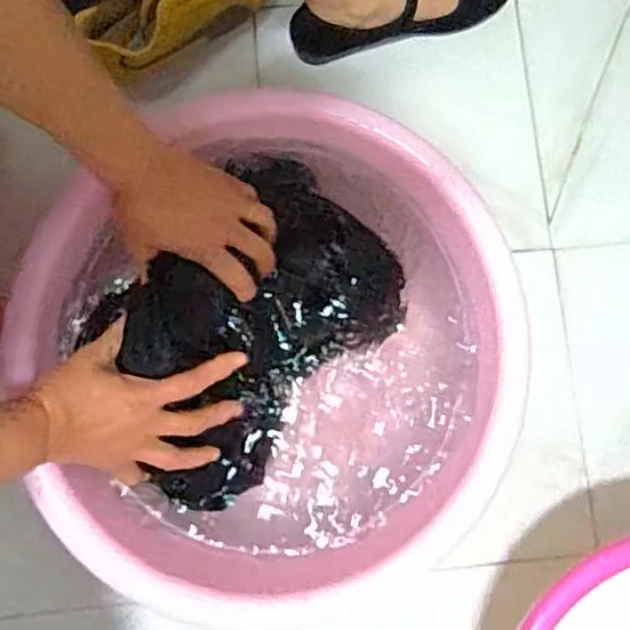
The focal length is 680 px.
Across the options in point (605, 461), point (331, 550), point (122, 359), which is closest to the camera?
point (122, 359)

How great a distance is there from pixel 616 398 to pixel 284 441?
1.142 ft

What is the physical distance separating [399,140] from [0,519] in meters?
0.525

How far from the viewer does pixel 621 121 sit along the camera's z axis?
28.51 inches

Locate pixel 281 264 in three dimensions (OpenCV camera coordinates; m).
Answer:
(-0.029, -0.049, 0.619)

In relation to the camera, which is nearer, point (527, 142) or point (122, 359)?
point (122, 359)

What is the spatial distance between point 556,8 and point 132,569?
69.2 centimetres

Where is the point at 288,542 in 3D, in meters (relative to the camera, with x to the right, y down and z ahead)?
(-0.021, 0.183, 0.619)

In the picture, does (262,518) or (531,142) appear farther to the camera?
(531,142)

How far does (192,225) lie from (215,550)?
278 millimetres

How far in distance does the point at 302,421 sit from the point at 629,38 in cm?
55.8

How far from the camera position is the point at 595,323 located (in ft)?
2.366

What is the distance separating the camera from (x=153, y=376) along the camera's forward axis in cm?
55.5

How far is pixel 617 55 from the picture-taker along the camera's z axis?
72.4 centimetres

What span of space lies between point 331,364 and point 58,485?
0.786 feet

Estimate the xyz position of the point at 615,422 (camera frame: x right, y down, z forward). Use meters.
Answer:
(0.305, 0.102, 0.714)

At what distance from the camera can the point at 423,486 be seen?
24.67 inches

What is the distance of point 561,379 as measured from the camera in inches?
28.08

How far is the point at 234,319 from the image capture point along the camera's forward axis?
61.3 centimetres

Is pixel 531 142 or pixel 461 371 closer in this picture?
pixel 461 371

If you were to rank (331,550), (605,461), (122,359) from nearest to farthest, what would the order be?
(122,359) < (331,550) < (605,461)

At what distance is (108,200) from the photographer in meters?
0.561

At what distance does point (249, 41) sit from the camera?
71.3cm
